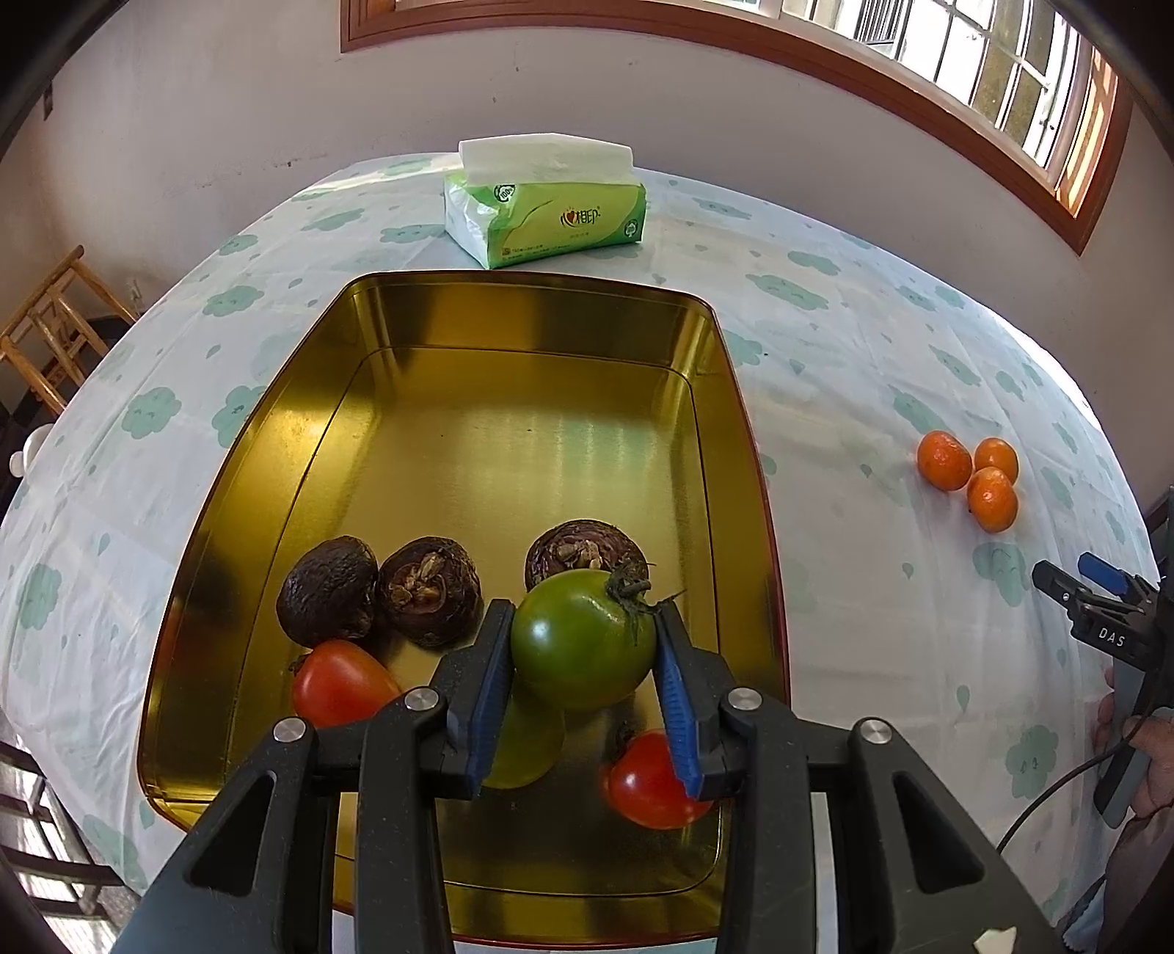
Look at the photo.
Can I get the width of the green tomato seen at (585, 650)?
My estimate is 3.4 centimeters.
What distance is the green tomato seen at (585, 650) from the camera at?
9.6 centimeters from the camera.
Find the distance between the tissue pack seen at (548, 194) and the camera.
Looks like 25.5 centimeters.
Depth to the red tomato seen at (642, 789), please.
Close to 10.4 centimeters.
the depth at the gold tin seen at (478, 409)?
Depth: 20.6 centimeters.
